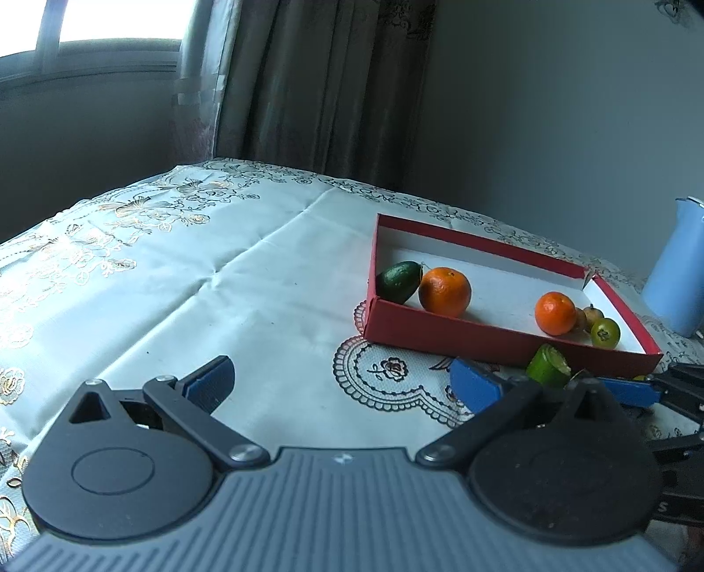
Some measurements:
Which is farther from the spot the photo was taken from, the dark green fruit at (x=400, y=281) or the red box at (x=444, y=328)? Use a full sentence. Of the dark green fruit at (x=400, y=281) and the red box at (x=444, y=328), the camera is farther from the dark green fruit.
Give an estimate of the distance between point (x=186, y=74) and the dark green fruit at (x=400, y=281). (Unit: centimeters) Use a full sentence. Measured in 3D, the distance from point (x=186, y=74) to the dark green fruit at (x=400, y=281) is 72.4 cm.
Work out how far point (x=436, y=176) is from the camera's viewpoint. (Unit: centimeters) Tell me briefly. Point (x=436, y=176) sits 121.8 cm from the camera.
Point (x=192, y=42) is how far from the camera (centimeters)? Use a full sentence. From the viewpoint of this photo, point (x=192, y=42) is 55.7 cm away.
